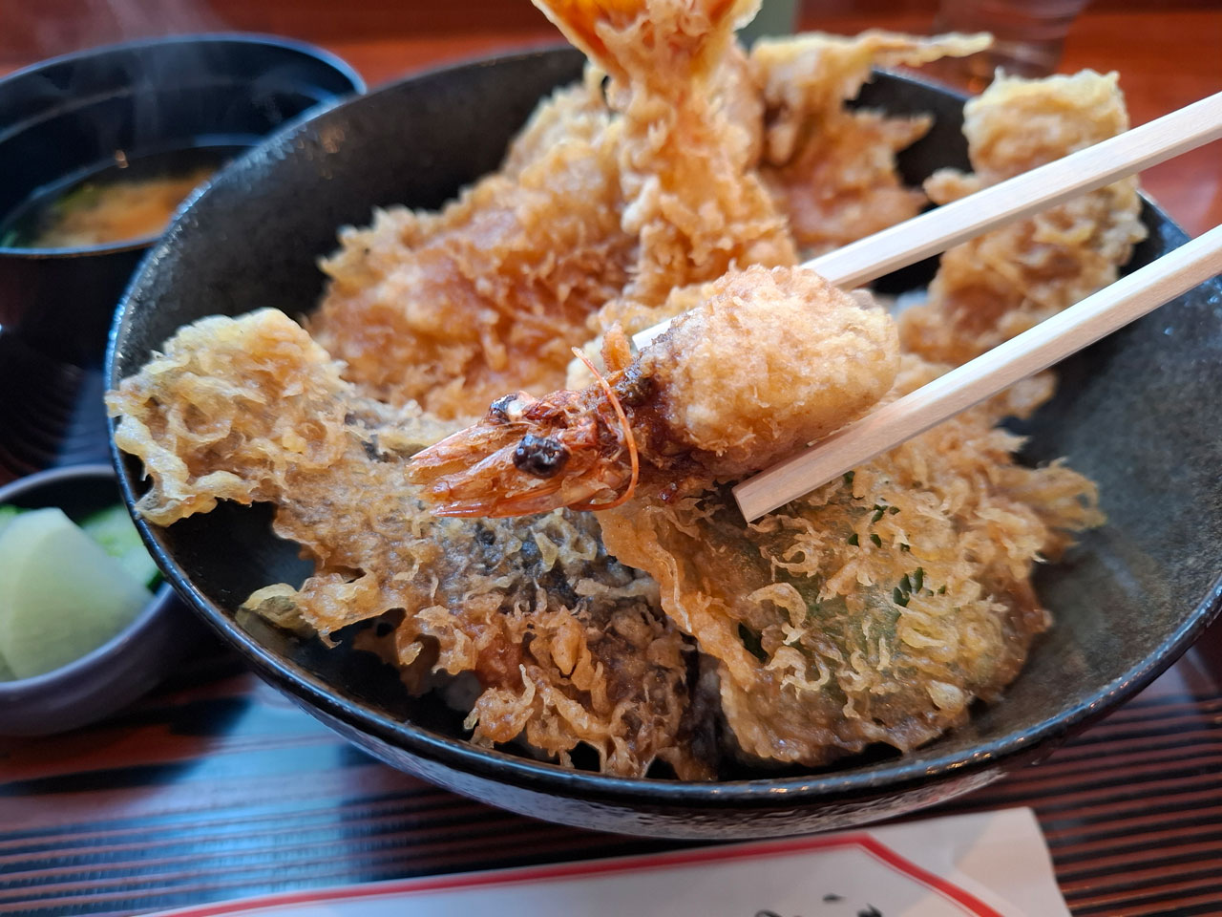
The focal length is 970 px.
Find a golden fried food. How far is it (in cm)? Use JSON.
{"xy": [410, 559], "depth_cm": 15.0}
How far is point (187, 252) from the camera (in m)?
0.18
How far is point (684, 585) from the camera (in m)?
0.14
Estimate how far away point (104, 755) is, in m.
0.17
